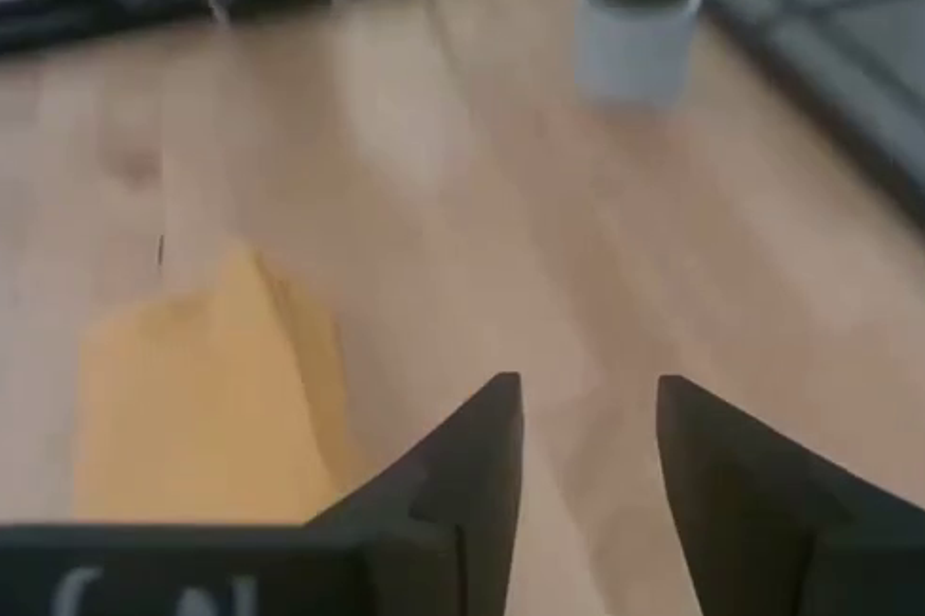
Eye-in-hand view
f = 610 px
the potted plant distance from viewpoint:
439 mm
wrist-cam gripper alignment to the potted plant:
Right 60 mm, then up 102 mm
